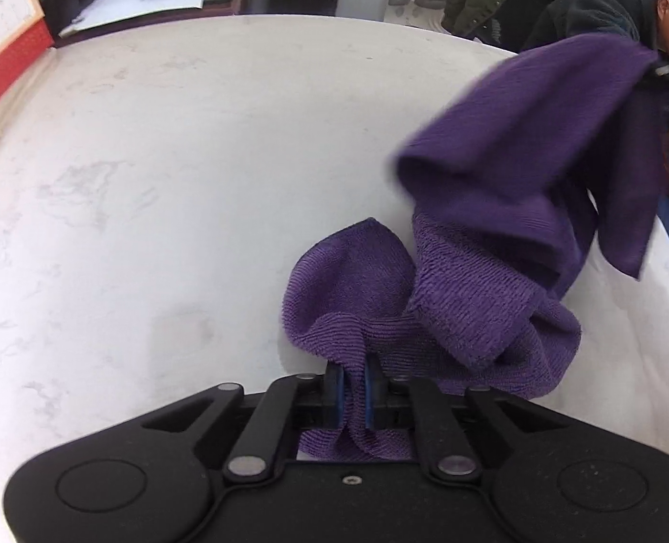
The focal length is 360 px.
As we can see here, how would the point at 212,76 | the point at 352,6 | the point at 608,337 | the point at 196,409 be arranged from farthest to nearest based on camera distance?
the point at 352,6, the point at 212,76, the point at 608,337, the point at 196,409

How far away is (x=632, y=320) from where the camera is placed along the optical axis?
0.21 meters

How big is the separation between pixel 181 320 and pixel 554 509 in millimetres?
178

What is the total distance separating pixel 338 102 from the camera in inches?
10.73

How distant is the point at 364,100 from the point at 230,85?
11.7cm

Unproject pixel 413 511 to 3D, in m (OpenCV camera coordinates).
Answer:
(0.013, 0.040, 0.048)

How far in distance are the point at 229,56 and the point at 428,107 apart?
199mm

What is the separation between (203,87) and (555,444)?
1.077 ft

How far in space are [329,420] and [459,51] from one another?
442 mm

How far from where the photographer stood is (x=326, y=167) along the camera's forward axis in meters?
0.24

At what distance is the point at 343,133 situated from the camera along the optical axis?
25.4 cm

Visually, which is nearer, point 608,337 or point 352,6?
point 608,337

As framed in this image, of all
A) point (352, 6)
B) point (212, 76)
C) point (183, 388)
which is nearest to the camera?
point (183, 388)

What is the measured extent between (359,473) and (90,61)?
457 mm

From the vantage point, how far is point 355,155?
24.4 cm

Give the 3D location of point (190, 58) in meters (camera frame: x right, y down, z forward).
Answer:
(-0.146, -0.211, 0.288)

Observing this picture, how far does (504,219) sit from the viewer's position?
13.3cm

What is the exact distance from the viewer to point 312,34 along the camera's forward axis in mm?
330

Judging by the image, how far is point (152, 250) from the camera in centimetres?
19.1

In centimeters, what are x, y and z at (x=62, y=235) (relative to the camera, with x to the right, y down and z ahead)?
(-18.3, -2.5, 18.7)

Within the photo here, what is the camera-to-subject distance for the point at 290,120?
0.836ft

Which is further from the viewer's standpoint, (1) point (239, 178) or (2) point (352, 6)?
(2) point (352, 6)

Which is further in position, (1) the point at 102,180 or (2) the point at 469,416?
(1) the point at 102,180
